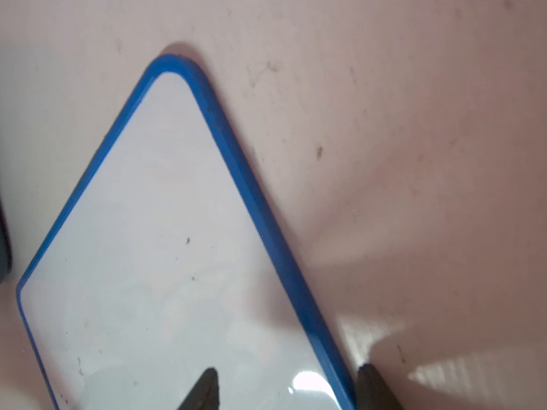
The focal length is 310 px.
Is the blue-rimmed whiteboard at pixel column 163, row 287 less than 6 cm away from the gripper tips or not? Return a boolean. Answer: false
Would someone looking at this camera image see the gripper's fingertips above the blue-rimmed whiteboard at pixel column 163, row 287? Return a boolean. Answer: false
